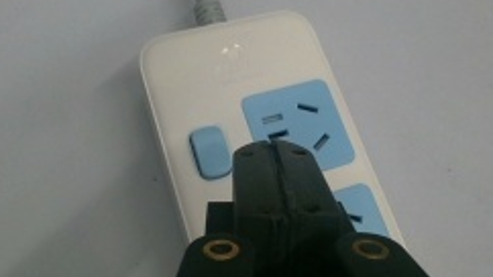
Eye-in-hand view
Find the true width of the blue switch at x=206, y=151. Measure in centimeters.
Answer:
1.2 centimeters
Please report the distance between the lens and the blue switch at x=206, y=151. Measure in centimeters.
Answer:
15.3 centimeters
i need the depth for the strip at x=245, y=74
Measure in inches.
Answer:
6.5 inches
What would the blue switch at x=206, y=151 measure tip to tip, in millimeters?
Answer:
19 millimeters
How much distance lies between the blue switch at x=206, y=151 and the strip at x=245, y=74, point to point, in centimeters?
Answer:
3.4 centimeters
